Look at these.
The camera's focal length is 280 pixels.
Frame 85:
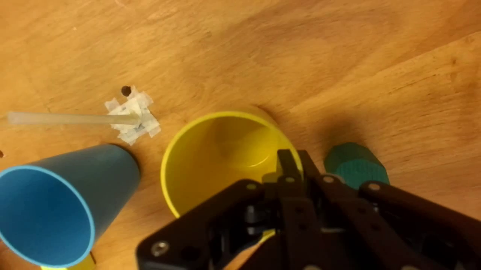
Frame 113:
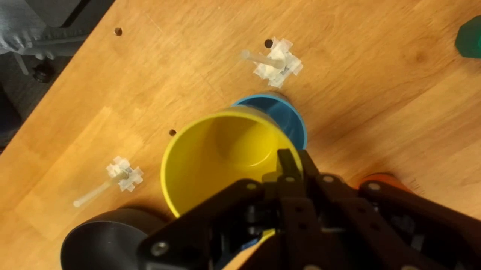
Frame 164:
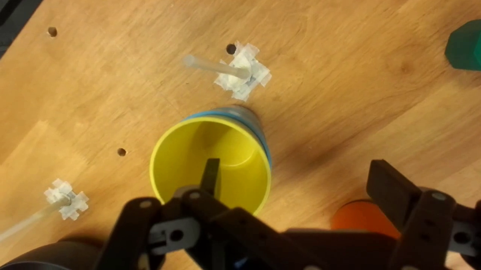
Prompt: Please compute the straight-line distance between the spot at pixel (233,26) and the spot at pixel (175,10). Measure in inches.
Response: 2.1 inches

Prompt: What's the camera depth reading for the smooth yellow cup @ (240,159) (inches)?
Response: 10.7 inches

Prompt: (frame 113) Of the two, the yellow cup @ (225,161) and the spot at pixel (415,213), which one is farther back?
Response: The yellow cup @ (225,161)

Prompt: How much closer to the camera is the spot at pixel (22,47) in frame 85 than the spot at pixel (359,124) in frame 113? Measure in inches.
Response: 2.5 inches

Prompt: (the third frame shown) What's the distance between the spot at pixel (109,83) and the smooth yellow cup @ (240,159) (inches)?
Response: 5.9 inches

